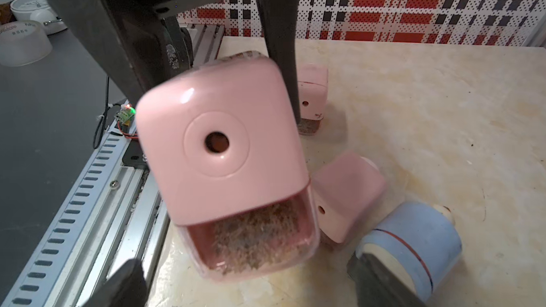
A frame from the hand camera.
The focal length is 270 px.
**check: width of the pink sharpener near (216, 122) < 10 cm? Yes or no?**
yes

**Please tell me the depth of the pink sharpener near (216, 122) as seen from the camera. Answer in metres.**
The pink sharpener near (216, 122) sits about 0.091 m away.

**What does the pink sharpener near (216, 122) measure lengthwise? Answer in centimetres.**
I make the pink sharpener near (216, 122) about 8.1 cm.

